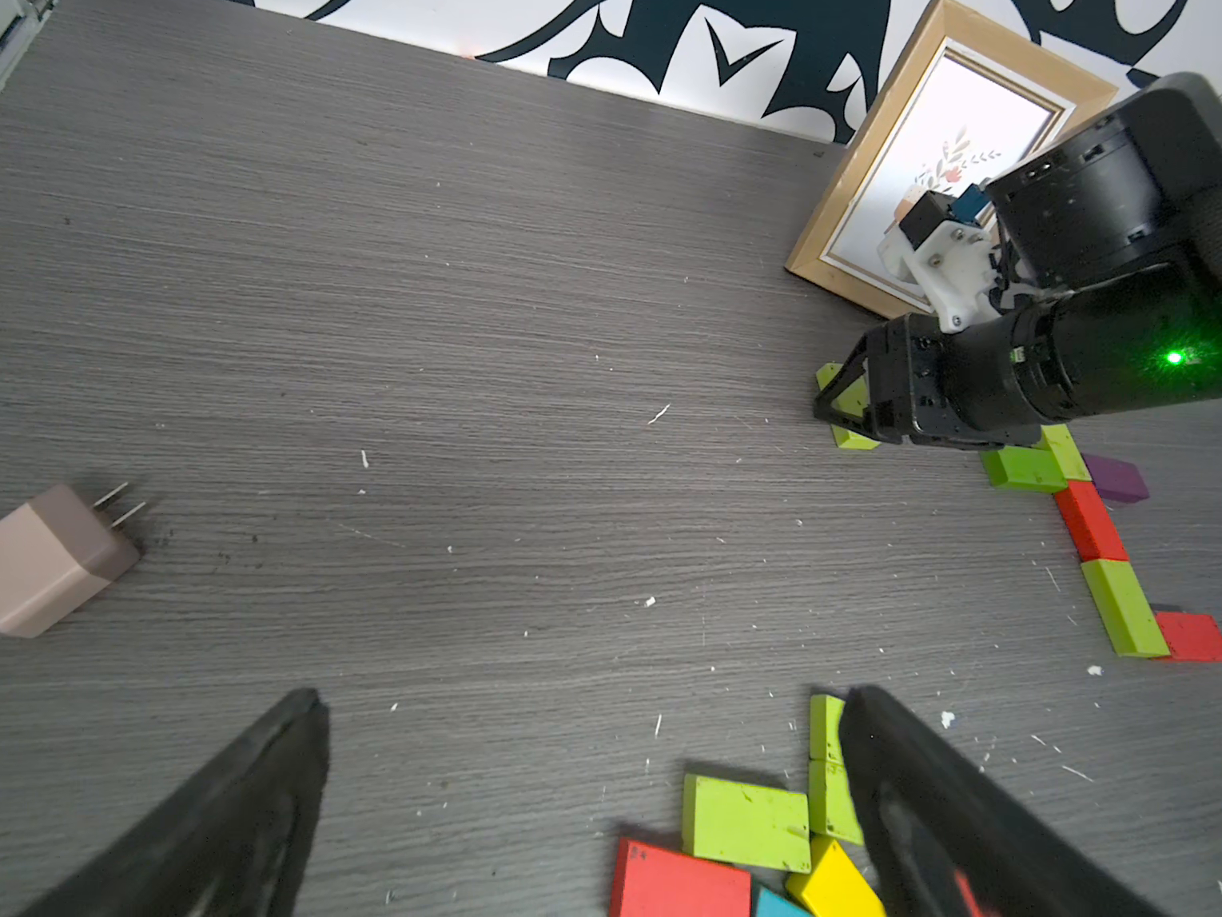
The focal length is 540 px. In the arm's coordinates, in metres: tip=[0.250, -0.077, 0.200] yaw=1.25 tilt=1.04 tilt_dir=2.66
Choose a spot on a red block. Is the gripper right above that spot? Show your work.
Red block: at (665, 885)
Going straight down, the gripper lands at: (473, 752)
Error right in the image: about 0.085 m
Error up in the image: about -0.047 m
Image right, in the arm's axes = (cos(yaw), sin(yaw)) = (cos(1.25), sin(1.25)) = (0.315, 0.949)
Image up, in the arm's axes = (-sin(yaw), cos(yaw)) = (-0.949, 0.315)
Move = error right * image right + error up * image up = 0.085 * (0.315, 0.949) + (-0.047) * (-0.949, 0.315) = (0.071, 0.066) m
Goal = tip + move = (0.250, -0.077) + (0.071, 0.066) = (0.321, -0.011) m
Distance to move = sqrt(0.071^2 + 0.066^2) = 0.097 m
Lined up (within 0.02 m)? 0.097 >= 0.02, so no
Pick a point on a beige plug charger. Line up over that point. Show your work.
Beige plug charger: at (36, 565)
Going straight down, the gripper lands at: (473, 752)
Error right in the image: about -0.184 m
Error up in the image: about 0.060 m
Image right, in the arm's axes = (cos(yaw), sin(yaw)) = (cos(1.25), sin(1.25)) = (0.315, 0.949)
Image up, in the arm's axes = (-sin(yaw), cos(yaw)) = (-0.949, 0.315)
Move = error right * image right + error up * image up = -0.184 * (0.315, 0.949) + 0.060 * (-0.949, 0.315) = (-0.115, -0.156) m
Goal = tip + move = (0.250, -0.077) + (-0.115, -0.156) = (0.135, -0.233) m
Distance to move = sqrt((-0.115)^2 + (-0.156)^2) = 0.194 m
Lined up before moving (within 0.02 m)? 0.194 >= 0.02, so no
